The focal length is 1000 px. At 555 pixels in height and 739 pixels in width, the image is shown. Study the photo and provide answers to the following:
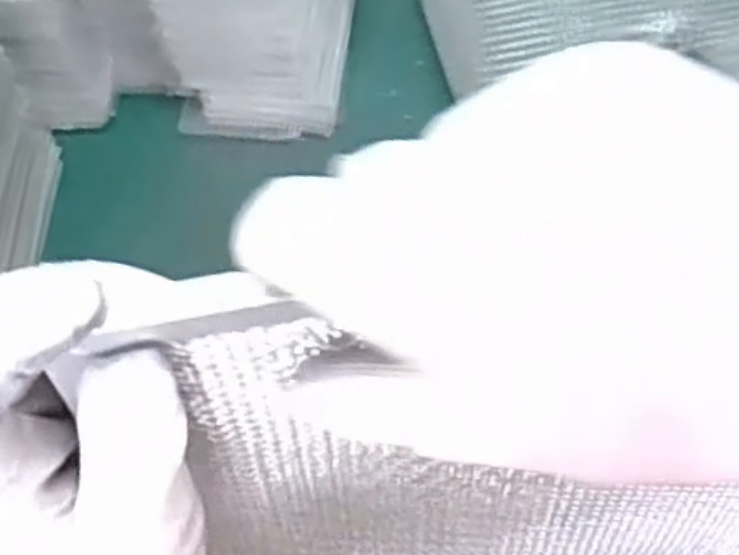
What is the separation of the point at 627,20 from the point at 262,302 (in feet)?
1.91

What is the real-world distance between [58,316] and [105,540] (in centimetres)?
6.6

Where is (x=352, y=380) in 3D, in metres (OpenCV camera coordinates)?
(-0.004, 0.024, 0.232)

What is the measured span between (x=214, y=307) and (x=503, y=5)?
590 millimetres

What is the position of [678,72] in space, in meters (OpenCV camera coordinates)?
(0.065, -0.043, 0.208)

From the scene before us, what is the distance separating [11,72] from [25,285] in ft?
1.59

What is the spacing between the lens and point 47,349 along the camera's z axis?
0.679 ft

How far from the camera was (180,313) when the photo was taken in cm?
22.2

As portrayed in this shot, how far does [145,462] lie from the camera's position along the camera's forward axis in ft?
0.77

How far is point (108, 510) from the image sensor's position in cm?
24.3

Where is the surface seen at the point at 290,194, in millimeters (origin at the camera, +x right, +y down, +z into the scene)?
(-17, -18, 221)

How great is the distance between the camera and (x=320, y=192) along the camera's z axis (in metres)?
0.22

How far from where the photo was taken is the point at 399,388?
0.758ft

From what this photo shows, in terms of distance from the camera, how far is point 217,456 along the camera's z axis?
291mm

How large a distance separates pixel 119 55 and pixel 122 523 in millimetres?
545

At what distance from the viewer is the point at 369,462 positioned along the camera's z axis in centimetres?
39.0

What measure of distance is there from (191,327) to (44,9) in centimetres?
50.6

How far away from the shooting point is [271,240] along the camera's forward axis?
223mm
